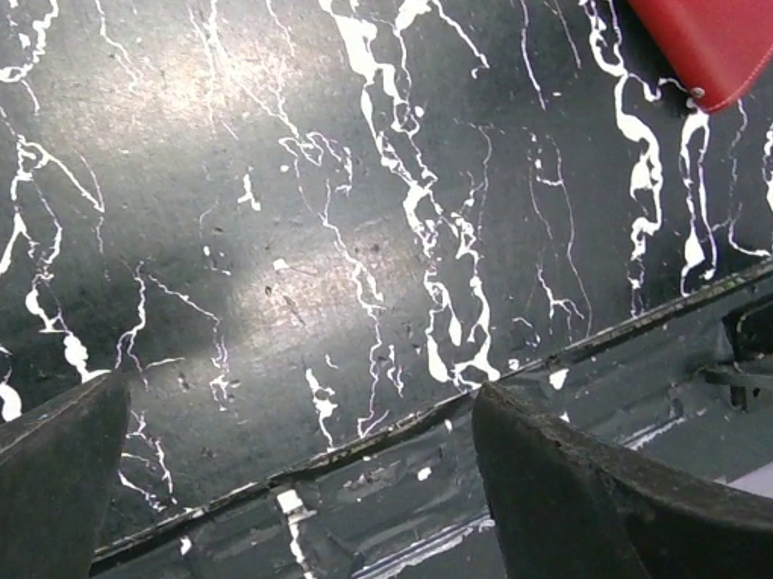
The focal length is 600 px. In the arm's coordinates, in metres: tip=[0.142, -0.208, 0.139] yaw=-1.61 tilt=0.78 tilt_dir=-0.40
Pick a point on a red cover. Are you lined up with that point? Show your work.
Red cover: pixel (717, 9)
Spot straight below the gripper: (211, 320)
Offset right in the image ≈ 0.256 m
Offset up in the image ≈ 0.151 m
Image right, in the arm's axes = (cos(yaw), sin(yaw)) = (cos(-1.61), sin(-1.61)) = (-0.039, -0.999)
Image up, in the arm's axes = (-sin(yaw), cos(yaw)) = (0.999, -0.039)
Move = offset right * image right + offset up * image up = 0.256 * (-0.039, -0.999) + 0.151 * (0.999, -0.039) = (0.141, -0.262) m
Goal = tip + move = (0.142, -0.208) + (0.141, -0.262) = (0.283, -0.470) m
Distance to move = sqrt(0.141^2 + (-0.262)^2) = 0.298 m
Lined up (within 0.02 m)? 0.298 >= 0.02, so no
